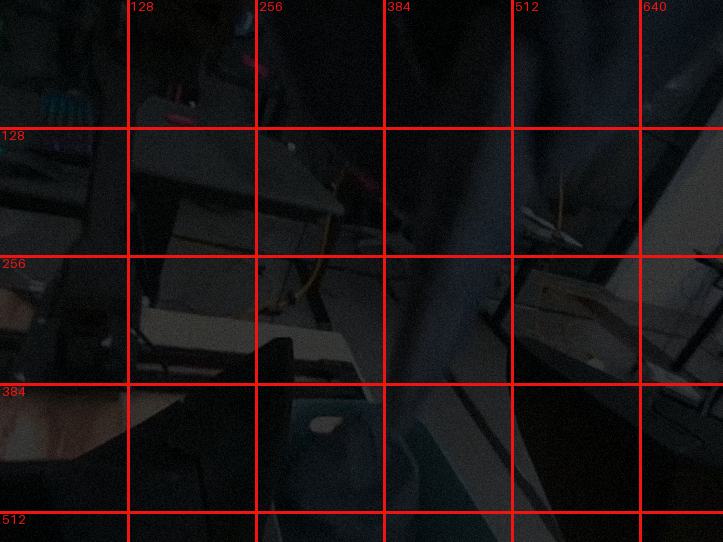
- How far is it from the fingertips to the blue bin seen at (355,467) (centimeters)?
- about 39.6 centimeters
